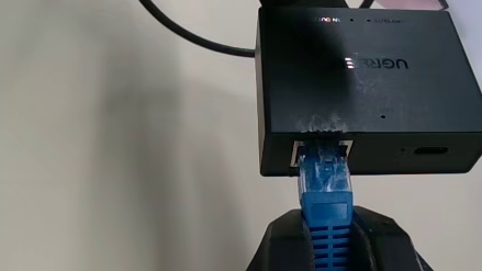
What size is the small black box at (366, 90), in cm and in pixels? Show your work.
Real size ~ 6.0 cm
Opposite edges: (258, 91), (479, 89)
Apparent size = sqrt((479 - 258)**2 + (91 - 89)**2) = 221 px
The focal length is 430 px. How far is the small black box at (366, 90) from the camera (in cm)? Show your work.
Depth = focal length * real size / apparent size = 430 * 6.0 / 221 = 11.7 cm
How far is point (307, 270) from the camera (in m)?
0.071
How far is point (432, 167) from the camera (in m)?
0.118
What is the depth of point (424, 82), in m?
0.116
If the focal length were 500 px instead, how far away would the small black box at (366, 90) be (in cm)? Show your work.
Depth = focal length * real size / apparent size = 500 * 6.0 / 221 = 13.6 cm
